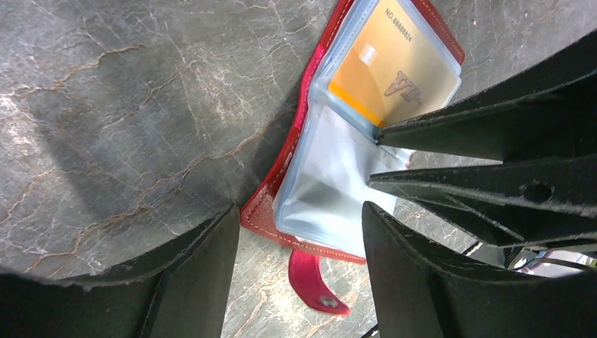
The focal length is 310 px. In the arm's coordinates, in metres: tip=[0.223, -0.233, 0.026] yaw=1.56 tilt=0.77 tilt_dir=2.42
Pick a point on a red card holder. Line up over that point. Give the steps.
Red card holder: at (258, 221)
Going straight down, the gripper lands at: (295, 204)
Offset right in the picture ≈ -0.015 m
Offset up in the picture ≈ -0.011 m
Picture right, in the arm's axes = (cos(yaw), sin(yaw)) = (cos(1.56), sin(1.56)) = (0.011, 1.000)
Picture up, in the arm's axes = (-sin(yaw), cos(yaw)) = (-1.000, 0.011)
Move = offset right × picture right + offset up × picture up = -0.015 × (0.011, 1.000) + (-0.011) × (-1.000, 0.011) = (0.011, -0.015) m
New position = tip + move = (0.223, -0.233) + (0.011, -0.015) = (0.234, -0.248) m
Length of the move = √(0.011² + (-0.015)²) = 0.019 m
Lined up to begin with (within 0.02 m)? 0.019 < 0.02, so yes
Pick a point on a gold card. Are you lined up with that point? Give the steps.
Gold card: at (394, 80)
Going straight down, the gripper lands at: (295, 204)
Offset right in the picture ≈ 0.068 m
Offset up in the picture ≈ 0.058 m
Picture right, in the arm's axes = (cos(yaw), sin(yaw)) = (cos(1.56), sin(1.56)) = (0.011, 1.000)
Picture up, in the arm's axes = (-sin(yaw), cos(yaw)) = (-1.000, 0.011)
Move = offset right × picture right + offset up × picture up = 0.068 × (0.011, 1.000) + 0.058 × (-1.000, 0.011) = (-0.057, 0.069) m
New position = tip + move = (0.223, -0.233) + (-0.057, 0.069) = (0.166, -0.164) m
Length of the move = √((-0.057)² + 0.069²) = 0.089 m
Lined up (within 0.02 m)? 0.089 ≥ 0.02, so no
